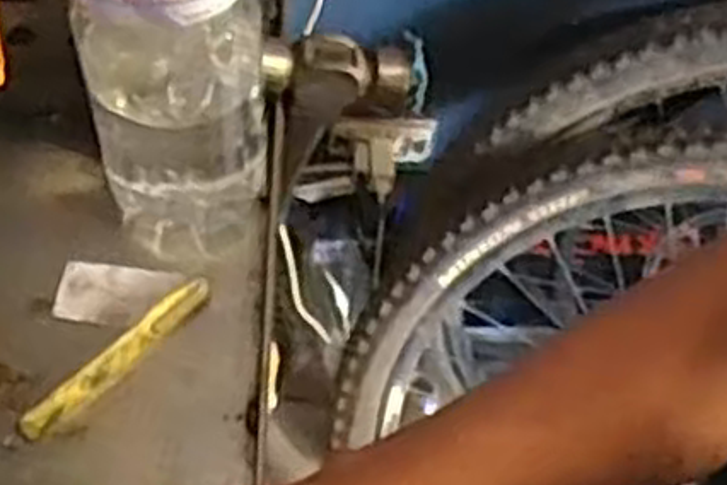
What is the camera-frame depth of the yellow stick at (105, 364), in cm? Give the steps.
Edges: (23, 439), (209, 284)
Actual size across the line of sight ≈ 12.8 cm
Size in the image = √((209 - 23)² + (439 - 284)²) = 242 px
Focal length ≈ 1200 px
Depth = focal length · actual size / size in the image = 1200 · 12.8 / 242 = 63.5 cm
